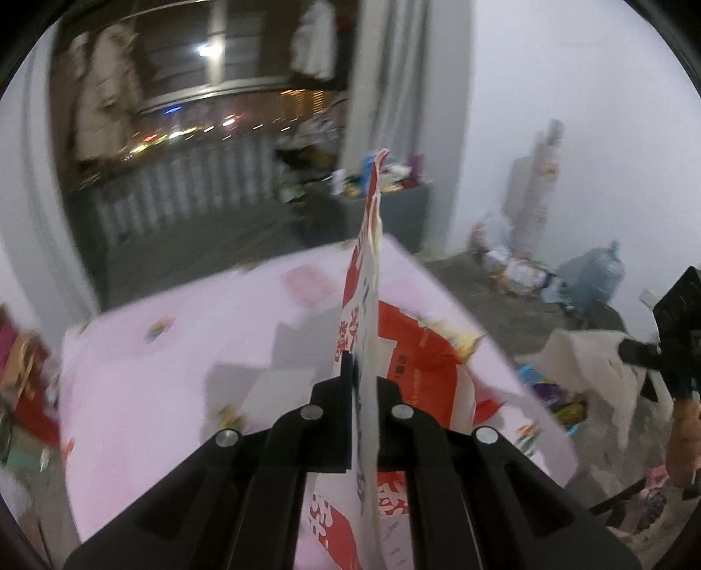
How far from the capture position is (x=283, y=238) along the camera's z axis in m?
1.64

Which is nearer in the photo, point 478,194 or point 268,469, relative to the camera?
point 268,469

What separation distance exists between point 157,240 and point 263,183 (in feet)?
3.34

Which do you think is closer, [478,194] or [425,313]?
[425,313]

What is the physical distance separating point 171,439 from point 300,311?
10.26 inches

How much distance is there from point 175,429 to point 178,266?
147.1cm

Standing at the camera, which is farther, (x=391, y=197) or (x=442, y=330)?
(x=391, y=197)

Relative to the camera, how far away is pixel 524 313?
112.5cm

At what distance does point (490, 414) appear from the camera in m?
0.26

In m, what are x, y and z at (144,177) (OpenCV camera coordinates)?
(-1.640, -0.944, 1.535)

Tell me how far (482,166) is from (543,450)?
4.741 feet

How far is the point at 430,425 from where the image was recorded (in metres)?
0.07

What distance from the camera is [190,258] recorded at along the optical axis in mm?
1473

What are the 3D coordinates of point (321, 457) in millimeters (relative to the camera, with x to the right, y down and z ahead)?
(-7, 42, 61)

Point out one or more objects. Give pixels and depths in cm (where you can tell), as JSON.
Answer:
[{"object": "grey cabinet", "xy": [386, 210]}, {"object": "blue water jug", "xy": [600, 272]}, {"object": "pink table", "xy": [174, 394], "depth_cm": 27.3}, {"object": "red-and-white printed bag", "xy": [367, 280]}, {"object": "balcony railing", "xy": [174, 193], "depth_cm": 175.9}]

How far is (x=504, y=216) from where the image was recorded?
148.9 centimetres

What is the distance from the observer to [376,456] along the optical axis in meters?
0.07

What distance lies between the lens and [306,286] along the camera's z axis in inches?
17.76
